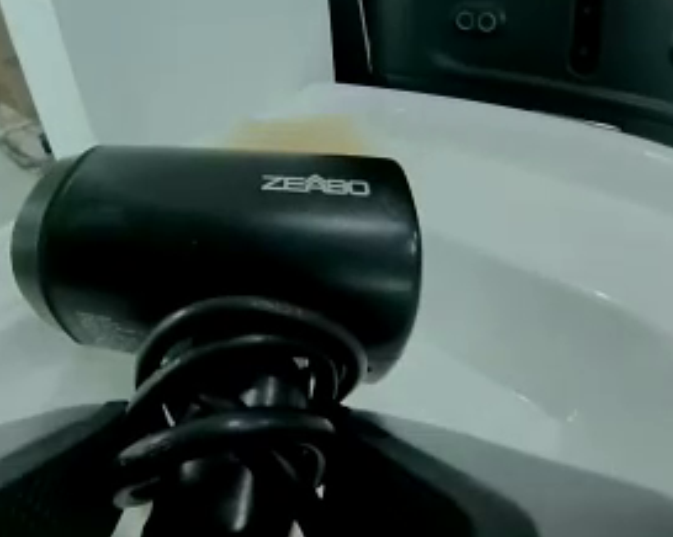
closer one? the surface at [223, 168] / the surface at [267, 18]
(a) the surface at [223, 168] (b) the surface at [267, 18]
(a) the surface at [223, 168]

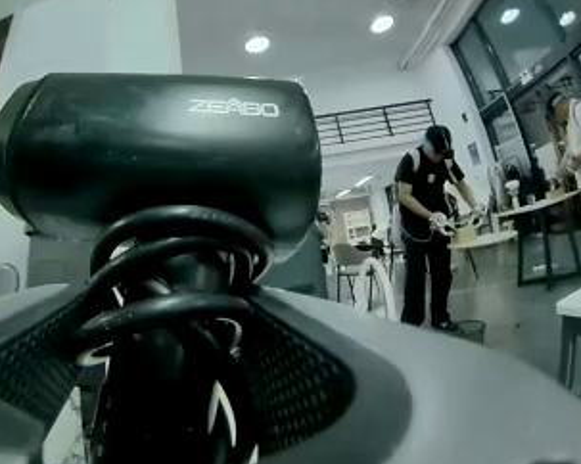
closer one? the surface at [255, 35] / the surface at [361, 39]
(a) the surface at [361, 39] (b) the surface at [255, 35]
(b) the surface at [255, 35]

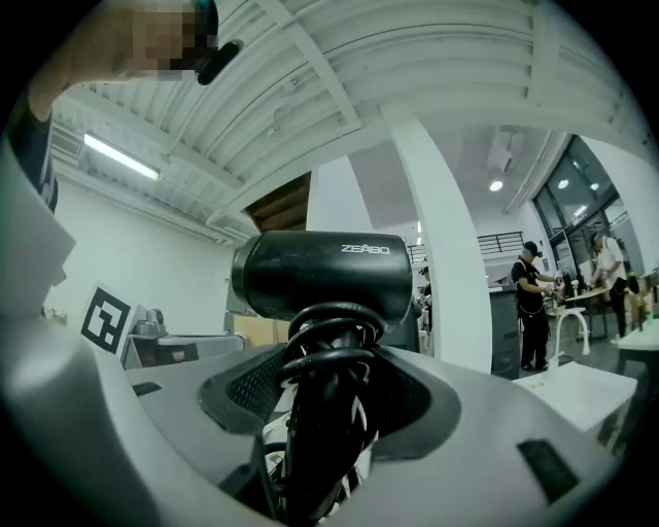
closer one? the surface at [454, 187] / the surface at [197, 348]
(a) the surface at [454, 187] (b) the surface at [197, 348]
(b) the surface at [197, 348]

